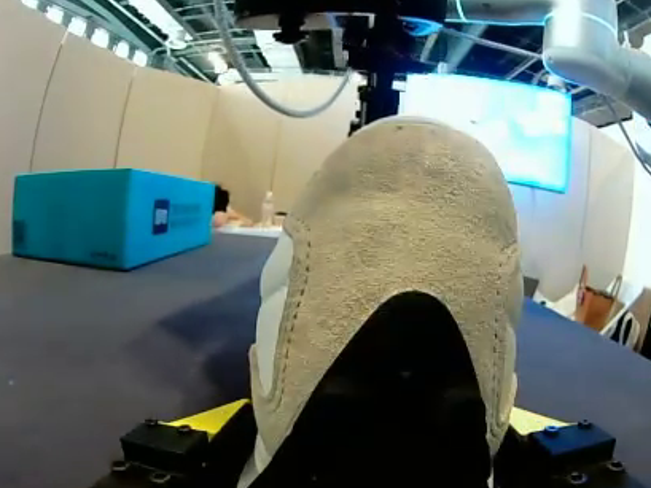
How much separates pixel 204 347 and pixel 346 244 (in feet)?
0.58

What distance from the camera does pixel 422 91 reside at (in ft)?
6.25

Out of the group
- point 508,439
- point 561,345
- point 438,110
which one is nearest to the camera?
point 508,439

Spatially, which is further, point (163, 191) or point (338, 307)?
point (163, 191)

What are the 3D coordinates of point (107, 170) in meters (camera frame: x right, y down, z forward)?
(-0.307, -0.108, 0.392)

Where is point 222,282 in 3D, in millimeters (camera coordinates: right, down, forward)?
(-136, 47, 423)

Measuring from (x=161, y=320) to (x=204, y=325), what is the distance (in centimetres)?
4.0

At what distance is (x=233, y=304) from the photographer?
0.33 meters

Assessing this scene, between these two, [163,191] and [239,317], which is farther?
[163,191]

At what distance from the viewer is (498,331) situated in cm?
8.3

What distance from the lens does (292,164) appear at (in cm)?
250.4

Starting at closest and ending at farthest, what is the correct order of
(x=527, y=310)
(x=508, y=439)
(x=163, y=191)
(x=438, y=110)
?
1. (x=508, y=439)
2. (x=527, y=310)
3. (x=163, y=191)
4. (x=438, y=110)

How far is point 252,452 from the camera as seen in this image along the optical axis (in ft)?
0.32

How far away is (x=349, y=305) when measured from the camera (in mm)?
88

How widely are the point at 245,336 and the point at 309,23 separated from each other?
0.23 metres

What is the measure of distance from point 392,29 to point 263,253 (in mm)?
592

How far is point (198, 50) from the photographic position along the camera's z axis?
4.92 metres

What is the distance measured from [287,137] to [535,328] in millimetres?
2414

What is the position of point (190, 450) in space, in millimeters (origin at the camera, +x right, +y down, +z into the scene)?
(-37, 51, 69)

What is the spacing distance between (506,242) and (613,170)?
2.98 meters

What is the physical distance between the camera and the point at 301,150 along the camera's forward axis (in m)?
2.48

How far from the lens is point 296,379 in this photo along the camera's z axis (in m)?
0.09

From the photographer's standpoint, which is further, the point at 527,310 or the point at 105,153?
the point at 105,153
